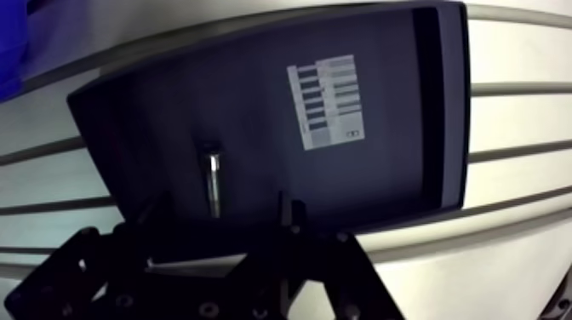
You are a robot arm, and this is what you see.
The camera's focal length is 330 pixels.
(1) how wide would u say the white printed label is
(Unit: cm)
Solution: approx. 3.6 cm
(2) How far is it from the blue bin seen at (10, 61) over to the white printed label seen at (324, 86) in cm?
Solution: approx. 19.2 cm
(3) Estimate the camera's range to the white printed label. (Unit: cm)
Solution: approx. 17.0 cm
